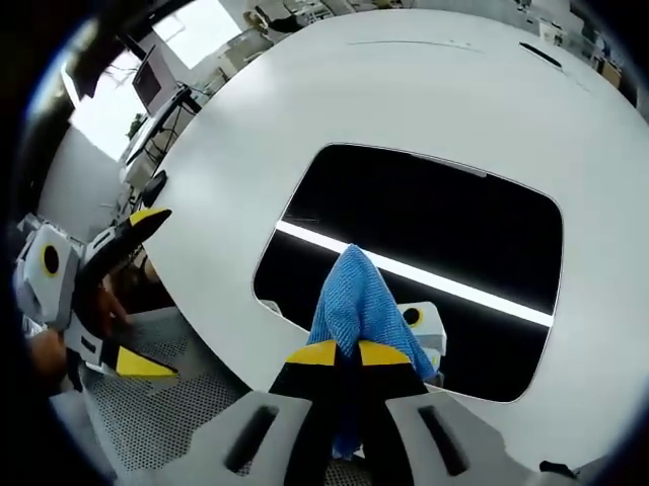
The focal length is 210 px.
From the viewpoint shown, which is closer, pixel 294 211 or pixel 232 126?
pixel 294 211

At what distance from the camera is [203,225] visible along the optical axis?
0.777 ft

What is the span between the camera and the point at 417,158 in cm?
16.0

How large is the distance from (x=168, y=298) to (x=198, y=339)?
0.321 ft

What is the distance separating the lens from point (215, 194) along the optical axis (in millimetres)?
248

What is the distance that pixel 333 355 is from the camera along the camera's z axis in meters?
0.084

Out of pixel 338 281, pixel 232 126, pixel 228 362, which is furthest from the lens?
pixel 232 126

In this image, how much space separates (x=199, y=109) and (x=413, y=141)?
922 mm

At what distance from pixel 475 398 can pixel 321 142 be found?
264mm

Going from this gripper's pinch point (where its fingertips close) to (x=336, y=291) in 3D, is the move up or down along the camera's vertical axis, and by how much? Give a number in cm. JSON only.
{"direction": "up", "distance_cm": 3.1}

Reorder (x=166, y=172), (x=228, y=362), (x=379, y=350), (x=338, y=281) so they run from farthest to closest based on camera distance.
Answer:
(x=166, y=172) → (x=228, y=362) → (x=338, y=281) → (x=379, y=350)

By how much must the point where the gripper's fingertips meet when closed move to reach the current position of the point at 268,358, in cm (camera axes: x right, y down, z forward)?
(-6.6, 3.8, 2.3)

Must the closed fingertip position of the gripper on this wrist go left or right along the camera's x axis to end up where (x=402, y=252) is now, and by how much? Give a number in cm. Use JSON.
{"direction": "right", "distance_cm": 3.4}

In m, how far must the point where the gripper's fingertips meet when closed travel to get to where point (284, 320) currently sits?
0.058

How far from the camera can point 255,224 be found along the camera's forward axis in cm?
20.1

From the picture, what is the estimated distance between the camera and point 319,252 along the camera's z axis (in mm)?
160

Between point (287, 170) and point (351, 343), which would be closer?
point (351, 343)

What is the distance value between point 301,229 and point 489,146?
190 mm

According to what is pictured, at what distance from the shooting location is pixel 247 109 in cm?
32.2

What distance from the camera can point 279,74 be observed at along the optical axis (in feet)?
1.169

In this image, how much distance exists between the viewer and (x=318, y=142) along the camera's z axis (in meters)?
0.211

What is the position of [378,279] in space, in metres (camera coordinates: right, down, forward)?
(0.025, 0.020, 0.117)

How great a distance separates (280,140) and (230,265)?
0.531 ft

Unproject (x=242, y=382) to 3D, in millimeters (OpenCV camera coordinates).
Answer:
(-83, 124, 150)

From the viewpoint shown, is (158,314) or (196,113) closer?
(158,314)

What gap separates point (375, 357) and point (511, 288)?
10.2cm

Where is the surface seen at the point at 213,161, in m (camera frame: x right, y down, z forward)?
(-0.198, -0.137, 0.289)
